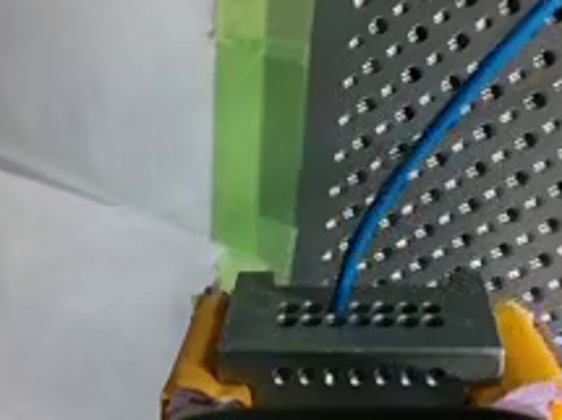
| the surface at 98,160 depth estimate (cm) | 47.2 |
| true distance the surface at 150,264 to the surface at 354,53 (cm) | 19.0 |
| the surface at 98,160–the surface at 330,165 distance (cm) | 14.6 |
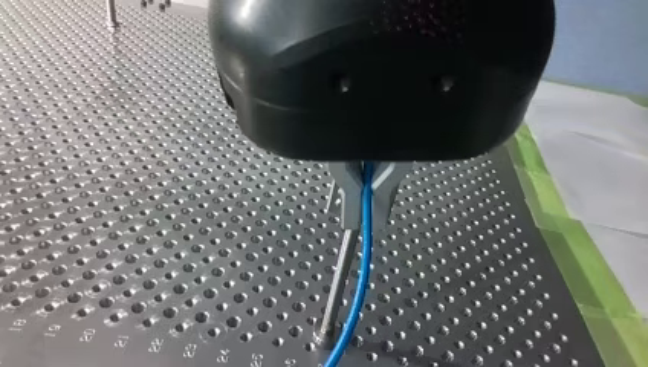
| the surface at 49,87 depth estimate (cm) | 49.7 |
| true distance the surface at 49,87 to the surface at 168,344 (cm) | 36.3 |
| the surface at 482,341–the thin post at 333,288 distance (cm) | 12.0 |
